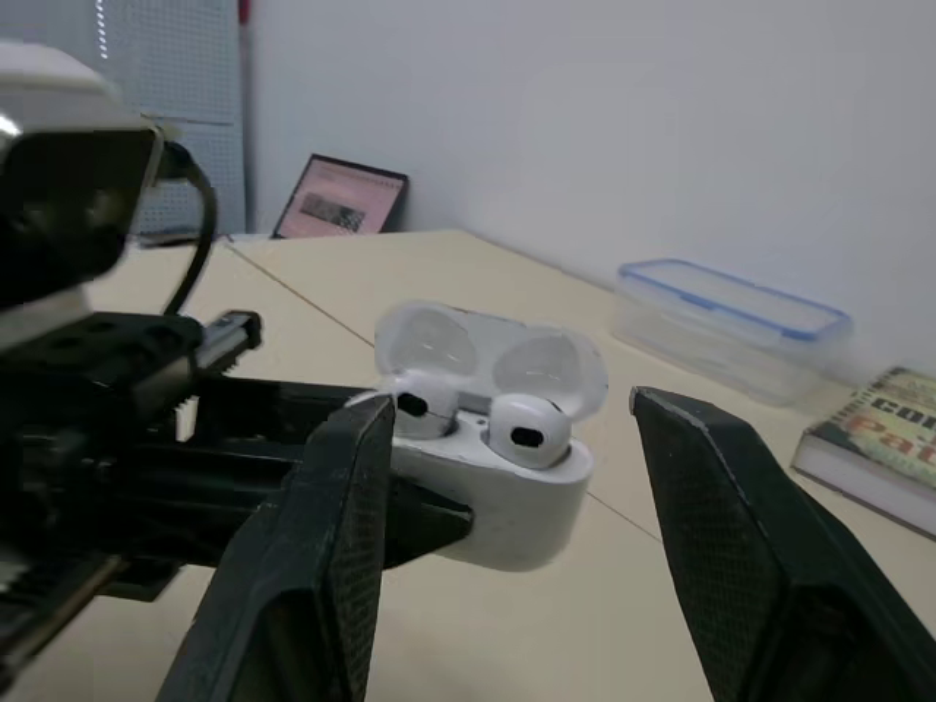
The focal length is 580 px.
gripper aperture needed for the earbud @ (528, 430)? Give it in mm. No need to be exact. Write numbers in words.

seventeen millimetres

